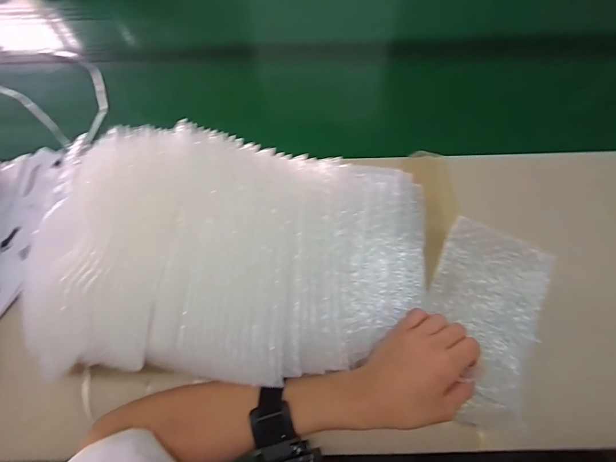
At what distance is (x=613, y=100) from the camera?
78.1 centimetres

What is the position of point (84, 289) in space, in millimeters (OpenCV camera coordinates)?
(-185, 49, 293)

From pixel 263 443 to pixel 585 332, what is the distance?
44.0 centimetres

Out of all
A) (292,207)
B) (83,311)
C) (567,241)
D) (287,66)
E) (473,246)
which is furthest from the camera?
(287,66)

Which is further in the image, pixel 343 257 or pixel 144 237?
pixel 343 257

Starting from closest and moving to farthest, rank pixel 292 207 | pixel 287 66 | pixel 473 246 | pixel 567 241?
pixel 292 207 → pixel 473 246 → pixel 567 241 → pixel 287 66

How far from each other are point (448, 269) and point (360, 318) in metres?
0.11

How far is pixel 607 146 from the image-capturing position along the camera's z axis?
85.2cm

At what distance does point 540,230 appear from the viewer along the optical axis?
0.50 meters

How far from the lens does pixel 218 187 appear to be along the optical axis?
1.117 feet

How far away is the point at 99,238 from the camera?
1.027 feet

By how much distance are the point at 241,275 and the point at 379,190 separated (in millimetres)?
176

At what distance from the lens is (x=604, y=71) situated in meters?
0.78

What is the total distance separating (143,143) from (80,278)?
5.48 inches

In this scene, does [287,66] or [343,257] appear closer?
[343,257]

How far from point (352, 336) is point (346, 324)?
15 millimetres

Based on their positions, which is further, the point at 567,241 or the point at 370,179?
the point at 567,241

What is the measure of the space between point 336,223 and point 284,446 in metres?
0.21

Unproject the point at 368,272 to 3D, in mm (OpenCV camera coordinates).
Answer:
(63, 43, 365)

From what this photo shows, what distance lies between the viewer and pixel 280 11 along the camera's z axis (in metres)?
0.86

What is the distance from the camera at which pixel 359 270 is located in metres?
0.36

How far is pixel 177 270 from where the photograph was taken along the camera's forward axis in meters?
0.31

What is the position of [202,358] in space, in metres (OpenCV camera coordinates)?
(-0.085, 0.103, 0.286)
